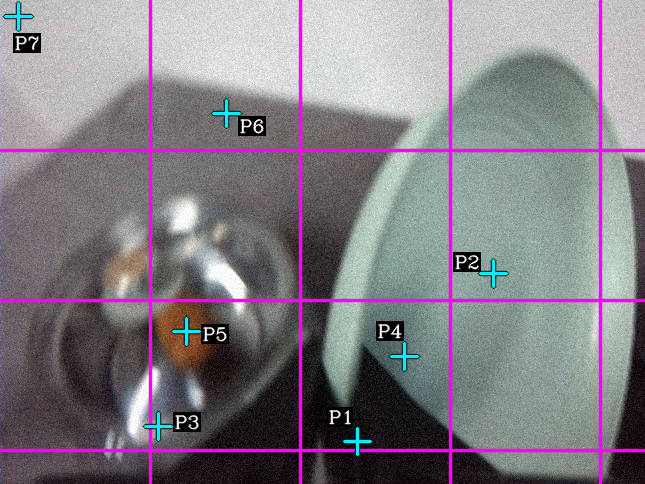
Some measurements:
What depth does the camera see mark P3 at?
0.339 m
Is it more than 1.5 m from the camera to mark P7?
no
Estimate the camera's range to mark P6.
0.817 m
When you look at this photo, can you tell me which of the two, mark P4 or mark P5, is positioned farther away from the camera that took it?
mark P5
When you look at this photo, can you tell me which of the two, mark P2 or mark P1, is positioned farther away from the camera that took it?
mark P2
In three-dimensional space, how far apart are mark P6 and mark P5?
0.500 m
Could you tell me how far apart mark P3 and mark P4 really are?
0.263 m
